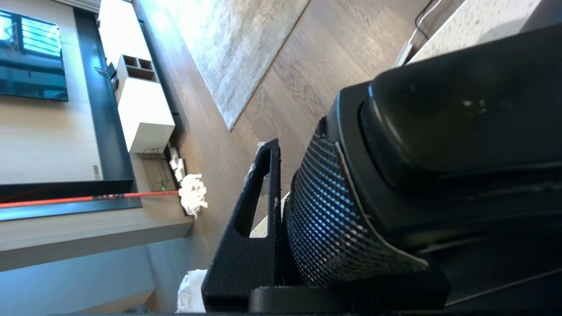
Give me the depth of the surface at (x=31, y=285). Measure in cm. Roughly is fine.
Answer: 253 cm.
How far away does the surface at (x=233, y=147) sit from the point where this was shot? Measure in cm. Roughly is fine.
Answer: 213 cm.
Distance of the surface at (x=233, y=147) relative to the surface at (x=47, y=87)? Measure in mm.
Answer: 2209 mm.
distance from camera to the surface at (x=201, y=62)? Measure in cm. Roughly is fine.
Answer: 249 cm.
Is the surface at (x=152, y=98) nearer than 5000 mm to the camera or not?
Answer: Yes.
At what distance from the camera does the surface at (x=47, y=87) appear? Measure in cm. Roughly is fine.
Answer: 284 cm.
